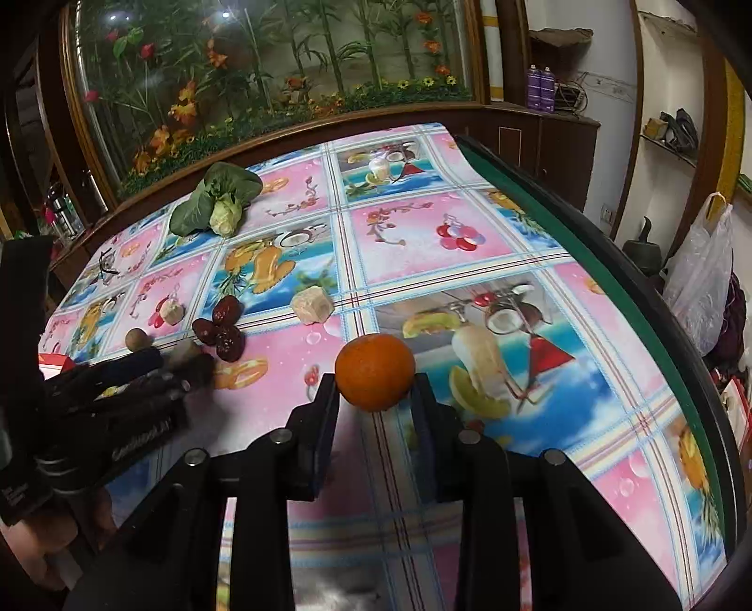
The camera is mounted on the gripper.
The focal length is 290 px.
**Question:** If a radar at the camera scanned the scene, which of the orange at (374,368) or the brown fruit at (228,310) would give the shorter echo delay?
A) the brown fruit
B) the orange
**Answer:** B)

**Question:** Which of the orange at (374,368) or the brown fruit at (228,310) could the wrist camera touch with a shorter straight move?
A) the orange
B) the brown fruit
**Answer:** A)

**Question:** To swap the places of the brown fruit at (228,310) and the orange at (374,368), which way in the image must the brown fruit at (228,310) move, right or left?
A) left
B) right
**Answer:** B)

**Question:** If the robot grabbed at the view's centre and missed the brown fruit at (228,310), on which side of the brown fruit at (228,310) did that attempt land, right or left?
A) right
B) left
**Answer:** A)

